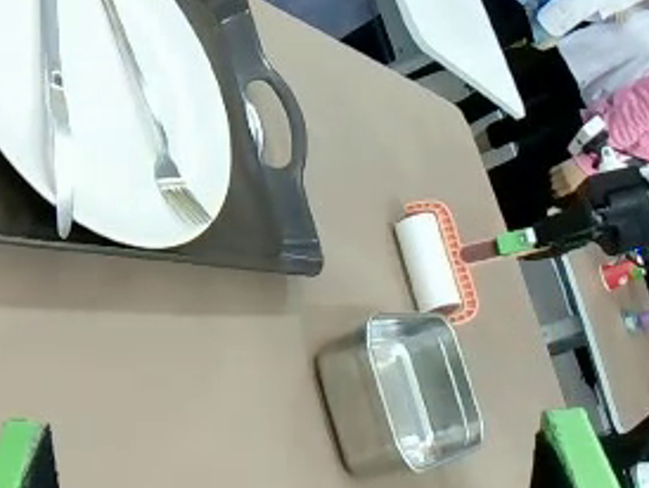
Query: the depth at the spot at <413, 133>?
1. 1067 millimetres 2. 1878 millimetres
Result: 1.
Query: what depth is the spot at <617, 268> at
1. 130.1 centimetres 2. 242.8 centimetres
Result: 2.
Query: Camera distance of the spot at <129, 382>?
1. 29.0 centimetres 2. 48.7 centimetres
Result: 2.
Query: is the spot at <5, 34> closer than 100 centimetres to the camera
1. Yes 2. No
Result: 1.
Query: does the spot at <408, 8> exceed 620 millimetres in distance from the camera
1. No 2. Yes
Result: 2.
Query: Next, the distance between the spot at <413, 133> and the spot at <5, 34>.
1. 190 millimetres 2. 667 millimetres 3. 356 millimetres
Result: 2.
